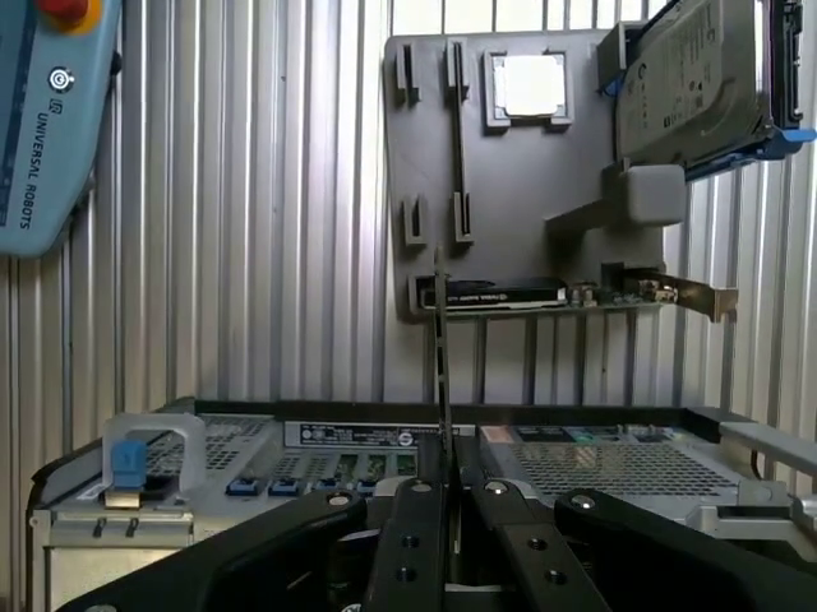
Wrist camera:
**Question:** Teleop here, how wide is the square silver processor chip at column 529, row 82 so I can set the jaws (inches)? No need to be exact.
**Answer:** 2 inches

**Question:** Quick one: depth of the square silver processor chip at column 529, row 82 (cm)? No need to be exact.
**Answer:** 36 centimetres

